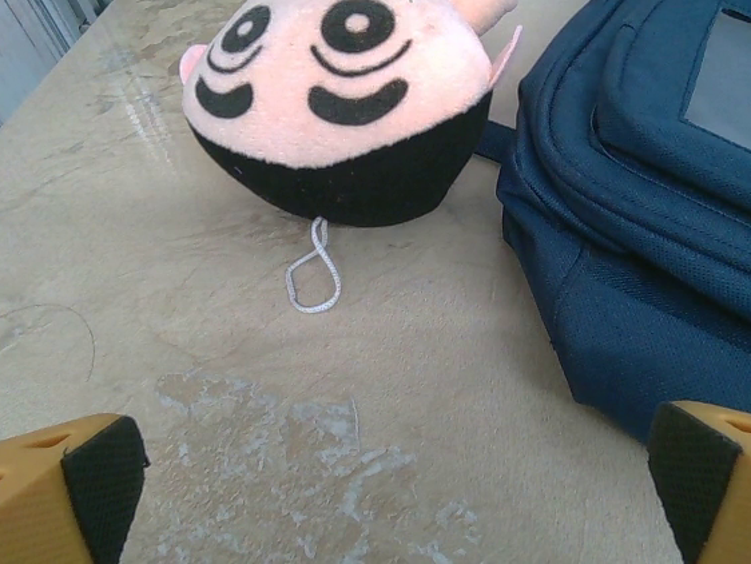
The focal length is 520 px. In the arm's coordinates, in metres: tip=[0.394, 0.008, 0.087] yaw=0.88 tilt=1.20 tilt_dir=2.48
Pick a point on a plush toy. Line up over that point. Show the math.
Plush toy: pixel (345, 83)
Where the gripper would land: (407, 532)
Error right in the image ≈ -0.014 m
Error up in the image ≈ 0.108 m
Image right, in the arm's axes = (cos(yaw), sin(yaw)) = (cos(0.88), sin(0.88)) = (0.637, 0.771)
Image up, in the arm's axes = (-sin(yaw), cos(yaw)) = (-0.771, 0.637)
Move = error right · image right + error up · image up = -0.014 · (0.637, 0.771) + 0.108 · (-0.771, 0.637) = (-0.092, 0.058) m
Target = tip + move = (0.394, 0.008) + (-0.092, 0.058) = (0.302, 0.066) m
Length of the move = √((-0.092)² + 0.058²) = 0.109 m
Lined up before moving (within 0.02 m)? 0.109 ≥ 0.02, so no
